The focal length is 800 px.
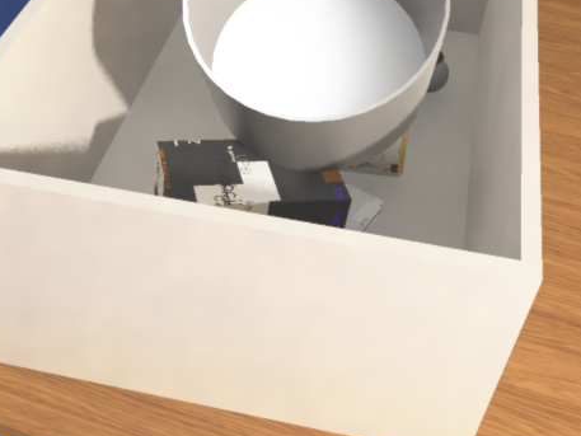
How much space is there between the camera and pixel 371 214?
2.547ft

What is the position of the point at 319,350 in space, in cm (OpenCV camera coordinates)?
(2.0, 9.2, 55.4)

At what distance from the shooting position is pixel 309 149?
63.0 centimetres

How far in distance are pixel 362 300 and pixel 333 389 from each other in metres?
0.11

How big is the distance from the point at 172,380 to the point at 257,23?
1.063ft

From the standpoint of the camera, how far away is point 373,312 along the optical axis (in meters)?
0.51

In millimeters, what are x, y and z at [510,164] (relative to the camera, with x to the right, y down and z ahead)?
(157, -38, 575)

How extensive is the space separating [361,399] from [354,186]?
11.20 inches

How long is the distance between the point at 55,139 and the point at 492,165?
1.241 feet

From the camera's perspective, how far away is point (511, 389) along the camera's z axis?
66.5 centimetres

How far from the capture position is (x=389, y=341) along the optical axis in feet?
1.74

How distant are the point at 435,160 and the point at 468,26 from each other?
0.25 metres

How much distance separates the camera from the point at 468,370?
536 mm

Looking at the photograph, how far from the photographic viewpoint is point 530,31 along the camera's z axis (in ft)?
2.09

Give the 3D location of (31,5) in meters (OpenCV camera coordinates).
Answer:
(-0.206, -0.169, 0.632)

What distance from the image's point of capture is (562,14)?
3.497 ft

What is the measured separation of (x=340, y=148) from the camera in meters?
0.63
